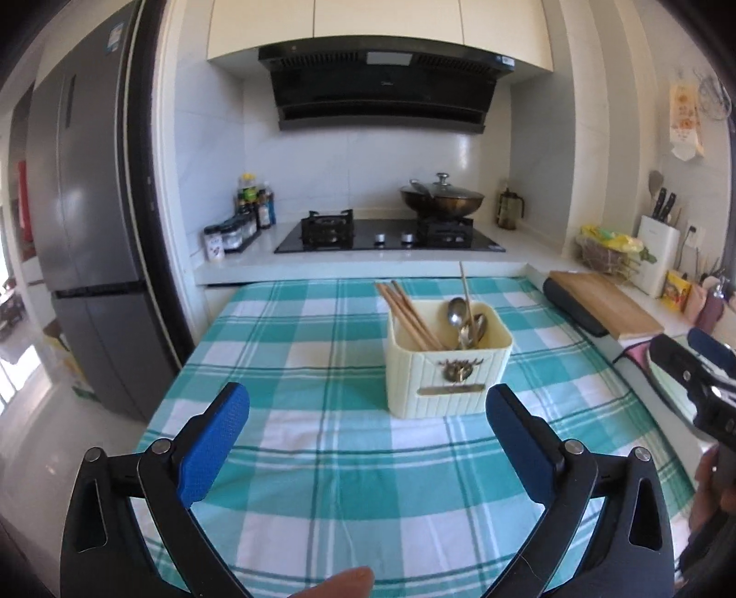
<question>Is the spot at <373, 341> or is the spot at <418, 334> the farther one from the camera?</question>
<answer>spot at <373, 341></answer>
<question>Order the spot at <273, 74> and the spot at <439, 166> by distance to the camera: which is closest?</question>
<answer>spot at <273, 74></answer>
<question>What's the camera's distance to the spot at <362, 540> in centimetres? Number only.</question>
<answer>22.1</answer>
